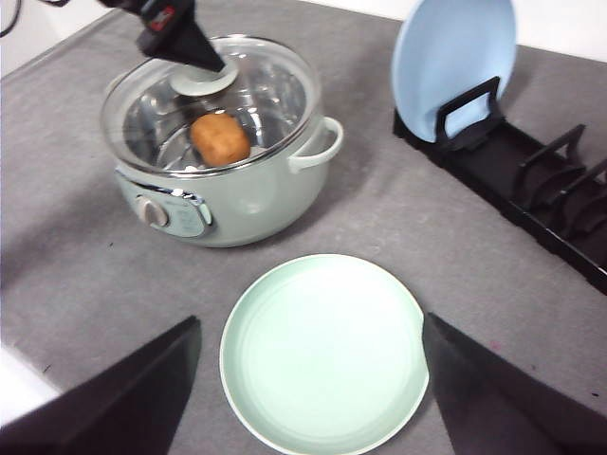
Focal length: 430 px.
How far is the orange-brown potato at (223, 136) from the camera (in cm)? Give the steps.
Real size ≈ 6.0 cm
Endpoints: (198, 151), (241, 127)
Size in pixels = √((241 − 198)² + (151 − 127)²) = 49 px
Depth = focal length × real size ÷ size in pixels = 430 × 6.0 ÷ 49 = 52.7 cm
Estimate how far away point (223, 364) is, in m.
0.404
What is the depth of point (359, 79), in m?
0.704
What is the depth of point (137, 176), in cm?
42.9
